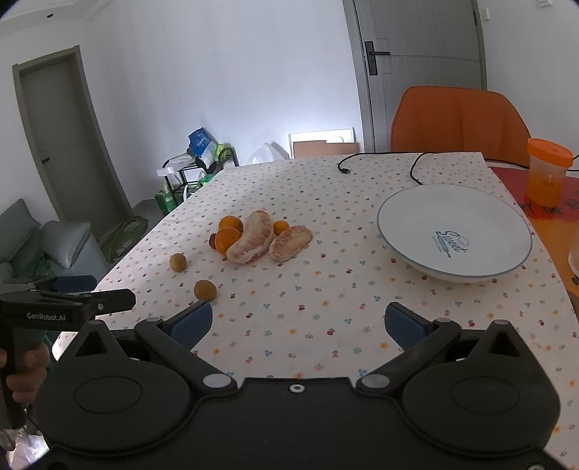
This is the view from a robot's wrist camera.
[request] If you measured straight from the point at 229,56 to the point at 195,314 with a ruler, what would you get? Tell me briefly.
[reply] Around 2.05m.
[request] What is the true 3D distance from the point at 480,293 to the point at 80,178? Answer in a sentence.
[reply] It's about 2.91m.
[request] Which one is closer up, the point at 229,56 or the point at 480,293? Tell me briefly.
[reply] The point at 480,293, it seems.
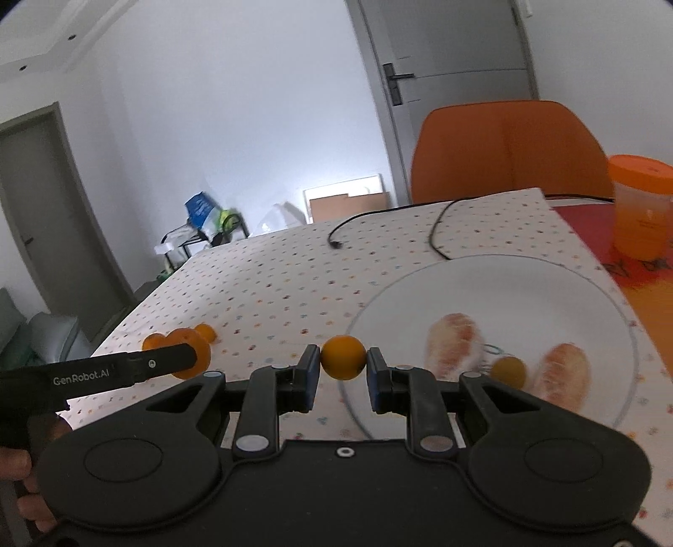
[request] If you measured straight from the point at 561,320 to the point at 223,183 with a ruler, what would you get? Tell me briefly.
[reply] Around 2.03m.
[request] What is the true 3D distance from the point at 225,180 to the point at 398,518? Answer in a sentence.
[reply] It's about 2.10m.
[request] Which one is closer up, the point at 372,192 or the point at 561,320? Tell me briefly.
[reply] The point at 561,320, it seems.
